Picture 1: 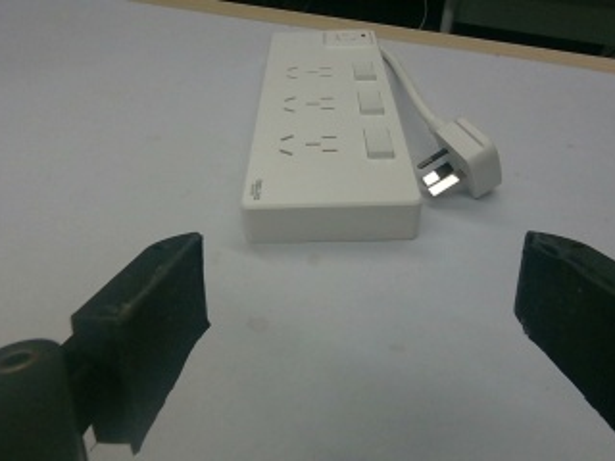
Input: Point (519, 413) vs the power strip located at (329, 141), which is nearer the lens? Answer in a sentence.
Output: Point (519, 413) is closer to the camera.
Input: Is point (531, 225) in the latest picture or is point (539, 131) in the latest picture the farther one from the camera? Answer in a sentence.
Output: I'd go with point (539, 131) in the latest picture.
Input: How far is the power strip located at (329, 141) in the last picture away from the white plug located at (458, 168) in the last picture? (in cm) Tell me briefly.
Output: Roughly 7.0 cm in a straight line.
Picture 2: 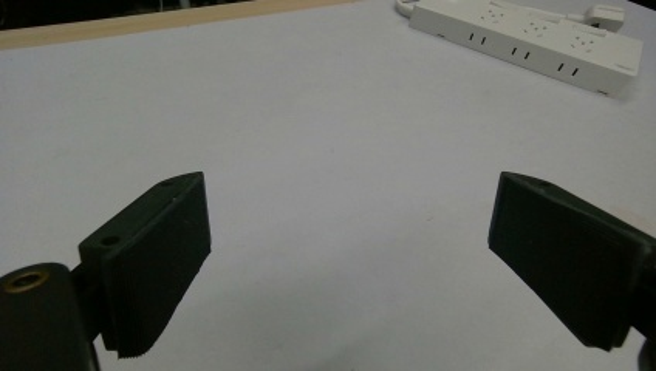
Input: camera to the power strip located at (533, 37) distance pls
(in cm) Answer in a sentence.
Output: Its depth is about 32.1 cm.
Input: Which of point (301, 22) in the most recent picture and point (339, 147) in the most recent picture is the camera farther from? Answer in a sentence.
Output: I'd go with point (301, 22) in the most recent picture.
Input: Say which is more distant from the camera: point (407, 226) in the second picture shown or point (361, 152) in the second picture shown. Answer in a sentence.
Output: My answer is point (361, 152) in the second picture shown.
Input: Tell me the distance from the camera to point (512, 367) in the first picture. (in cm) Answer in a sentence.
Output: It's 15.9 cm away.
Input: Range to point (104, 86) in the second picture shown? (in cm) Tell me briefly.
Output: Roughly 26.3 cm from the viewpoint.
